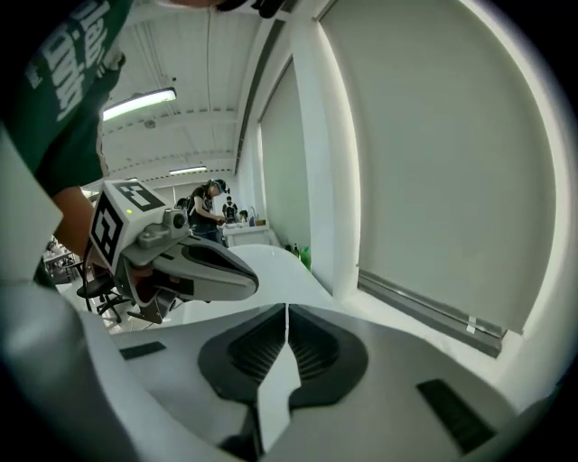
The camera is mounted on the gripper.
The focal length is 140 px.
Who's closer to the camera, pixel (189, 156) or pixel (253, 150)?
Pixel (253, 150).
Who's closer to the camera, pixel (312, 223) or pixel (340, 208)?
Pixel (340, 208).
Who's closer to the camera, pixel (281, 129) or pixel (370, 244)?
Pixel (370, 244).
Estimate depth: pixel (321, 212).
0.666 m.
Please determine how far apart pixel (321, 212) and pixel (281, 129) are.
1.164 m.
